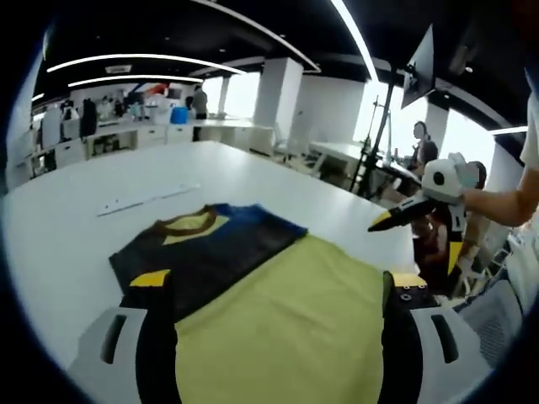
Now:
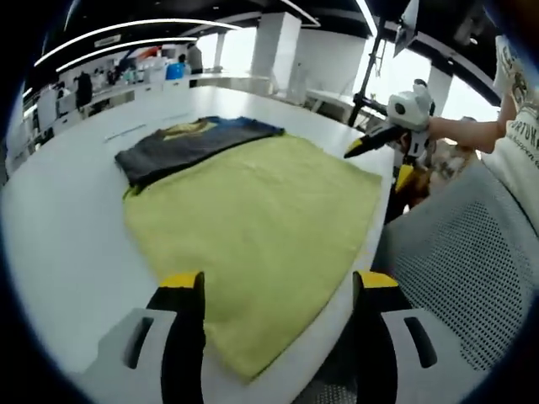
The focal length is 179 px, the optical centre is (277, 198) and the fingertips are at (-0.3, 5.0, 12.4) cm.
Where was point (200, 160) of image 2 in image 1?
[215, 295]
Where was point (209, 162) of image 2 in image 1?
[225, 297]
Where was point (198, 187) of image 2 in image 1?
[218, 342]
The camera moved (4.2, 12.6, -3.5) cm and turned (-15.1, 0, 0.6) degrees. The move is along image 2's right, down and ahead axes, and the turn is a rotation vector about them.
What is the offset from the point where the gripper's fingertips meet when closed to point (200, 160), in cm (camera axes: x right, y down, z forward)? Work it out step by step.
Match in image 1: (215, 295)
Lens distortion: too large to triangulate
Depth by eye: about 25.3 cm
Right of the camera: about -11.7 cm
Down from the camera: about -5.9 cm
Offset = (right, down, depth) - fingertips = (-11.7, -5.9, 25.3) - (-0.3, 5.0, 12.4) = (-11.4, -10.9, 12.9) cm
Between the fingers? no
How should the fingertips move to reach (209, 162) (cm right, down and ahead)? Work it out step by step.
Match in image 1: (225, 297)
Lens distortion: too large to triangulate
Depth by eye: about 25.6 cm
Right of the camera: about -10.4 cm
Down from the camera: about -5.6 cm
Offset = (right, down, depth) - fingertips = (-10.4, -5.6, 25.6) - (-0.3, 5.0, 12.4) = (-10.1, -10.6, 13.2) cm
Between the fingers? no
